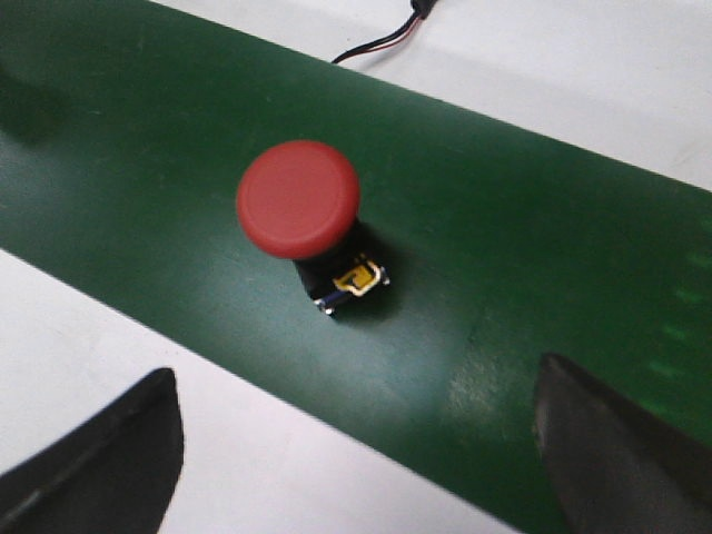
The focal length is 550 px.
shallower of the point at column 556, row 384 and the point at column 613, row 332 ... the point at column 556, row 384
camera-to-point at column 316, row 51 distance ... 35.6 cm
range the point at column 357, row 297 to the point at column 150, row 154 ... 12.4 cm
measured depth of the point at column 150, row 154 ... 26.3 cm
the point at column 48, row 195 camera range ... 26.4 cm
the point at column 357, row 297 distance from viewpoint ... 22.7 cm
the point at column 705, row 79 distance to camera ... 31.1 cm
